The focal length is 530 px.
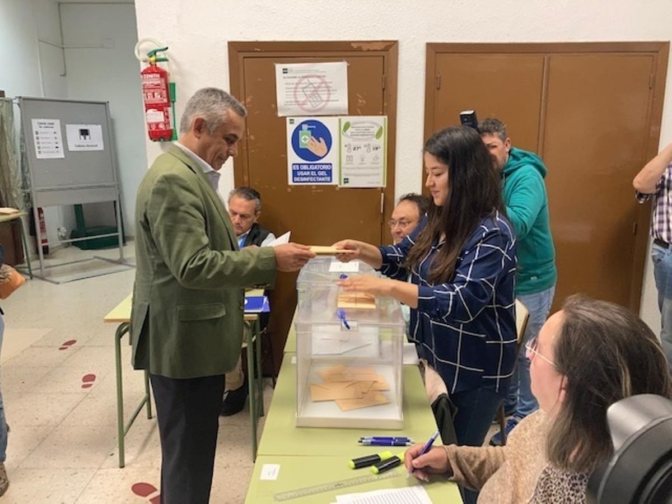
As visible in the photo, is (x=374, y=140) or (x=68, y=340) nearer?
(x=374, y=140)

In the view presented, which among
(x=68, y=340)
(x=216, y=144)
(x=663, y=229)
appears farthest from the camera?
(x=68, y=340)

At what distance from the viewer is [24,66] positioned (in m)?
6.20

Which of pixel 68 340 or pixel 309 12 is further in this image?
pixel 68 340

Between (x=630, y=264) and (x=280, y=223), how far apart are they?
2.10 metres

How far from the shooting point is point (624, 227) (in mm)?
3125

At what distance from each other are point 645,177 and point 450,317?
5.82 feet

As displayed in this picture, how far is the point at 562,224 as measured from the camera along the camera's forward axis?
3.13 m

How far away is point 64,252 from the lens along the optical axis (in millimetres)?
6871

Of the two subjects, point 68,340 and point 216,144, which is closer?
point 216,144

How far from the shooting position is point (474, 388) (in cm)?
163

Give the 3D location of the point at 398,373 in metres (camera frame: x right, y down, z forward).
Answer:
(0.18, 0.35, 1.52)

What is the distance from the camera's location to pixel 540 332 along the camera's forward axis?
39.4 inches

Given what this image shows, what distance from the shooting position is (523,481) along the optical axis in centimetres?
107

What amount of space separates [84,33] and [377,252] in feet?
21.7

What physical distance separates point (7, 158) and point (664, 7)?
19.4 feet

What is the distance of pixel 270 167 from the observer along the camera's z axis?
312cm

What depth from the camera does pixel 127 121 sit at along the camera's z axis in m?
7.16

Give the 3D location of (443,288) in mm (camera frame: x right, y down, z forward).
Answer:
(302, 103, 1488)

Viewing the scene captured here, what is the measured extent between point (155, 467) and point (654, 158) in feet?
9.80

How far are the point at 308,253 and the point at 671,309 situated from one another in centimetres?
196

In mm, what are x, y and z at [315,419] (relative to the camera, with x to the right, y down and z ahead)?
(-57, 453, 1436)

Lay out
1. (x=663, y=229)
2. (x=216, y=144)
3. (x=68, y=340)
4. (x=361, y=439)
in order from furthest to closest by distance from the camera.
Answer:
(x=68, y=340), (x=663, y=229), (x=216, y=144), (x=361, y=439)
